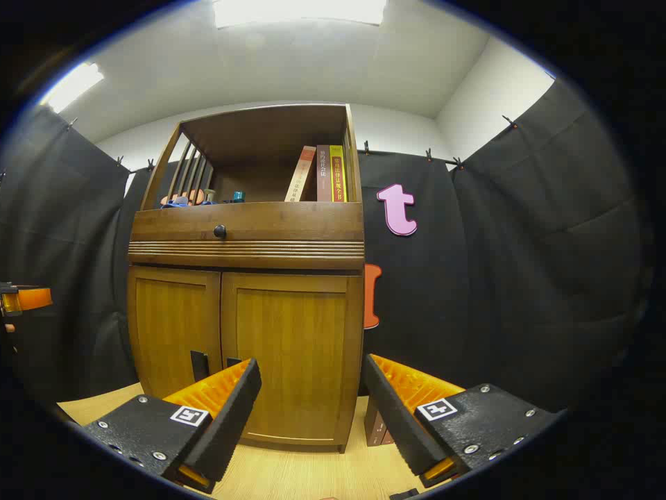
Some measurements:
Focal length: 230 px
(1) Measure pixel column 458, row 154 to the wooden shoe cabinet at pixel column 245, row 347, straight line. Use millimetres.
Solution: 2398 millimetres.
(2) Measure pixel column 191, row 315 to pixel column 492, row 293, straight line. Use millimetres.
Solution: 1149 millimetres.
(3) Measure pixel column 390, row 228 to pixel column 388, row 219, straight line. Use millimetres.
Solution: 57 millimetres.
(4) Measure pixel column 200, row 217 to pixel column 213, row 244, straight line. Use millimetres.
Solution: 84 millimetres.
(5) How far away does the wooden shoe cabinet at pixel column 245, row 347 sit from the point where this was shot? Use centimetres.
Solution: 38.6 centimetres.
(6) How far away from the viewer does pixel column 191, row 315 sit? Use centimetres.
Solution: 38.7 centimetres.
